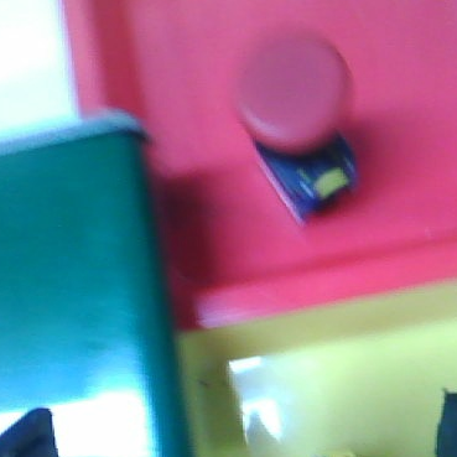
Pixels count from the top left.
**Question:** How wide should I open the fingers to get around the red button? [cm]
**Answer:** 3.4

